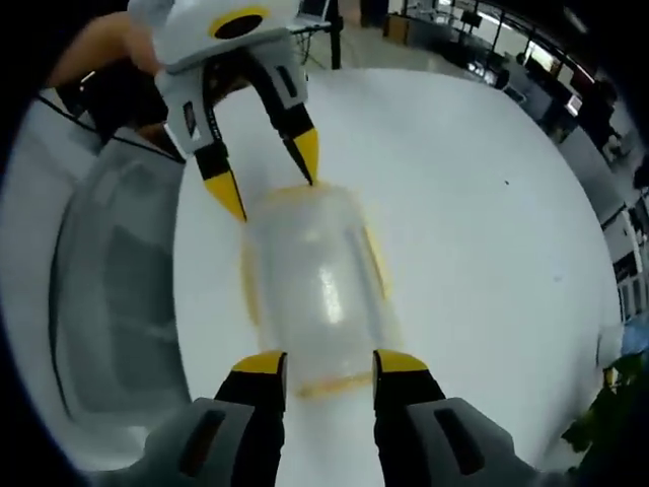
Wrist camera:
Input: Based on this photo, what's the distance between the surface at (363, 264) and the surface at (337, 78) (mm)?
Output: 508 millimetres.
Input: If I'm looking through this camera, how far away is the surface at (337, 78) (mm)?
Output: 437 millimetres.
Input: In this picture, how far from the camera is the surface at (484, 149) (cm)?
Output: 33.0 centimetres.
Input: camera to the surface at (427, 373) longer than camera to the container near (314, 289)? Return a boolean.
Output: False
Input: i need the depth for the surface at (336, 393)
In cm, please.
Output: 19.0 centimetres.
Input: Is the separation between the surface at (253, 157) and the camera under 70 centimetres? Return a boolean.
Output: True
